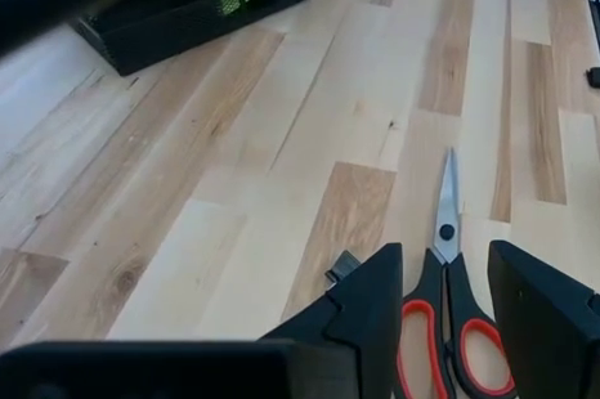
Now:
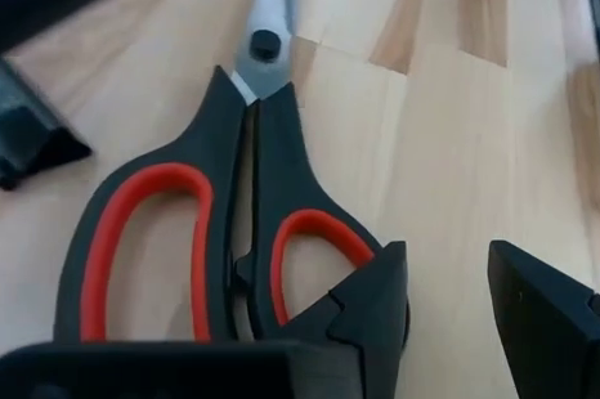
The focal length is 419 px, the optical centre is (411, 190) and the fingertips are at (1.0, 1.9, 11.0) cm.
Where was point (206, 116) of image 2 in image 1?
[425, 276]
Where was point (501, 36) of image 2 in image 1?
[557, 187]
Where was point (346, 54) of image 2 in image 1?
[477, 217]
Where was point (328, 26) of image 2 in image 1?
[466, 200]
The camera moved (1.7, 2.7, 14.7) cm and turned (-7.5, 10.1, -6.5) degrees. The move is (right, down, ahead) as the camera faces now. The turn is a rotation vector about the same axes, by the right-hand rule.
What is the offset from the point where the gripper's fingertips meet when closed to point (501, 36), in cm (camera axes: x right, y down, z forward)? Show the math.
In image 1: (557, 187)
Lens distortion: small
Corrected for the turn = (557, 187) rotated by (7.5, -10.1, 6.5) degrees = (481, 145)
Shift in y = 145 - 36 = 109 px
Pixels from centre = 145 - 190 = -45 px
Depth = (focal length * move down - pixels from centre * move ahead) / shift = (419 * 2.7 - (-45) * 14.7) / 109 = (1131.3 - (-661.5)) / 109 = 1792.8 / 109 = 16.4 cm
Right of the camera = (x - centre x) * depth / focal length = (501 - 411) * 16.4 / 419 = 3.5 cm
Down from the camera = (y - centre y) * depth / focal length = (36 - 190) * 16.4 / 419 = -6.0 cm
From the fingertips = (right, down, depth) - fingertips = (3.5, -6.0, 16.4) - (1.0, 1.9, 11.0) = (2.5, -7.9, 5.4) cm
If I closed now, would that point be between the fingertips? no
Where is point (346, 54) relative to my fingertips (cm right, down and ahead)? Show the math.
In image 1: (477, 217)
Lens distortion: small
Corrected for the turn = (477, 217) rotated by (7.5, -10.1, 6.5) degrees = (402, 165)
Shift in y = 165 - 54 = 111 px
Pixels from centre = 165 - 190 = -25 px
Depth = (focal length * move down - pixels from centre * move ahead) / shift = (419 * 2.7 - (-25) * 14.7) / 111 = (1131.3 - (-367.5)) / 111 = 1498.8 / 111 = 13.5 cm
Right of the camera = (x - centre x) * depth / focal length = (346 - 411) * 13.5 / 419 = -2.1 cm
Down from the camera = (y - centre y) * depth / focal length = (54 - 190) * 13.5 / 419 = -4.4 cm
From the fingertips = (right, down, depth) - fingertips = (-2.1, -4.4, 13.5) - (1.0, 1.9, 11.0) = (-3.1, -6.3, 2.5) cm
If I closed now, would that point be between the fingertips? no
